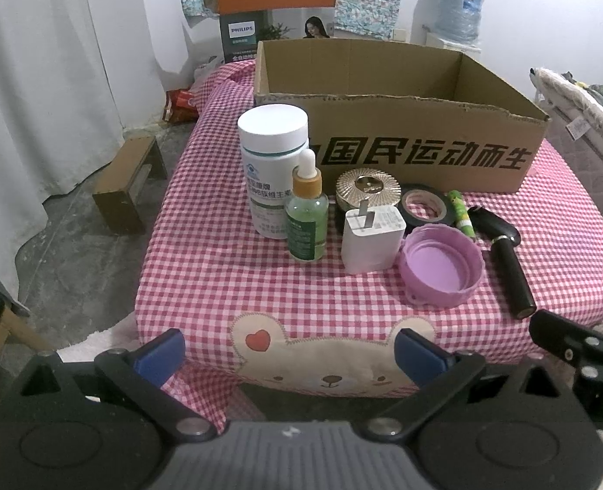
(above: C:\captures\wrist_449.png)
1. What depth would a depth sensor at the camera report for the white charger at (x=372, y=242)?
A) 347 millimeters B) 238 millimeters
B
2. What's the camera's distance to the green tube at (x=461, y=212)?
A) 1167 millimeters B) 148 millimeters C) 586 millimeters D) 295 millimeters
D
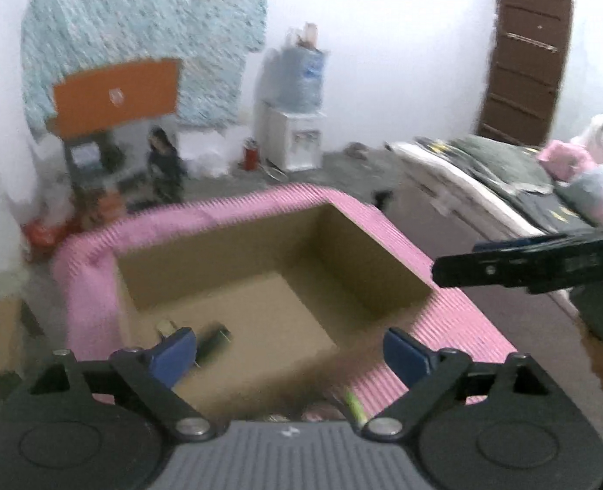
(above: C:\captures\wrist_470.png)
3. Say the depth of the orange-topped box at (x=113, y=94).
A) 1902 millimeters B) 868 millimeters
B
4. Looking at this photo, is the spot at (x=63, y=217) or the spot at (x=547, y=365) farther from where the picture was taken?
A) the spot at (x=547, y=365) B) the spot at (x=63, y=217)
B
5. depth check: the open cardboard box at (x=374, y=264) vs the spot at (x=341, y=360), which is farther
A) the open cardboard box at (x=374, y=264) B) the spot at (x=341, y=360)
A
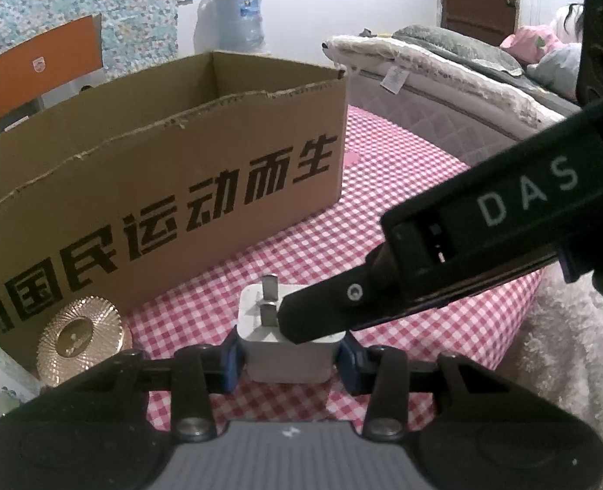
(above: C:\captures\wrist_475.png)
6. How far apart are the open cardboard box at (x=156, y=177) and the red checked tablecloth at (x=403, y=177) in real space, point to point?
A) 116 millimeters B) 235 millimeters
B
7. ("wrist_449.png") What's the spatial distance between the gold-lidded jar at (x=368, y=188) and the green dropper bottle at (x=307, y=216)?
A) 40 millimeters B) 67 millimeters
B
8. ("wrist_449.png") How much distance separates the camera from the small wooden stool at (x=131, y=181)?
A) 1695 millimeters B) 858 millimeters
B
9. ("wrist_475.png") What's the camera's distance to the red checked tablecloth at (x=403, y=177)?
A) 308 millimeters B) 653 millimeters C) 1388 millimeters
A
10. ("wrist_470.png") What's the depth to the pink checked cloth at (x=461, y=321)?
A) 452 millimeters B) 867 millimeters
A
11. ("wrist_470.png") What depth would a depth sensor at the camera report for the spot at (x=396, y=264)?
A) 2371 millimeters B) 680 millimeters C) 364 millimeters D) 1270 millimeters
C
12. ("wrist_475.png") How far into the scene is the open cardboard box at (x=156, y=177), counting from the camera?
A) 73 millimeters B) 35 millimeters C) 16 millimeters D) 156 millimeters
D
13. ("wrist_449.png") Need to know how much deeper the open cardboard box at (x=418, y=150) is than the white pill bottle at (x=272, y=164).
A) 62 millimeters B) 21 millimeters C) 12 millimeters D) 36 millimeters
A
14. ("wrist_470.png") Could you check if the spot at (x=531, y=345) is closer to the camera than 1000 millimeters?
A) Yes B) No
A
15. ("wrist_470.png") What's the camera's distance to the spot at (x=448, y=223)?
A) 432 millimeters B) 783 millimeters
B
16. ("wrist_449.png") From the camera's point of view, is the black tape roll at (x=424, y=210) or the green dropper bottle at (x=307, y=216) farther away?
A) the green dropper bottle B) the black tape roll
B
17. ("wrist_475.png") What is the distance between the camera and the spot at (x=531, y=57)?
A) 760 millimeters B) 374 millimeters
A
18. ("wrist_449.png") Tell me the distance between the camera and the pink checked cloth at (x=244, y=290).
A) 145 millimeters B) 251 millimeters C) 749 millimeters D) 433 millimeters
B
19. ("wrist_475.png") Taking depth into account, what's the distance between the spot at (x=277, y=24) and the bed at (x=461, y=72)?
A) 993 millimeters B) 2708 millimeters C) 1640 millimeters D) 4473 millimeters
C
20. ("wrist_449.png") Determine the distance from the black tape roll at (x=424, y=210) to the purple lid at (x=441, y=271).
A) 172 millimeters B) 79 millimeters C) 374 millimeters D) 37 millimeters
B
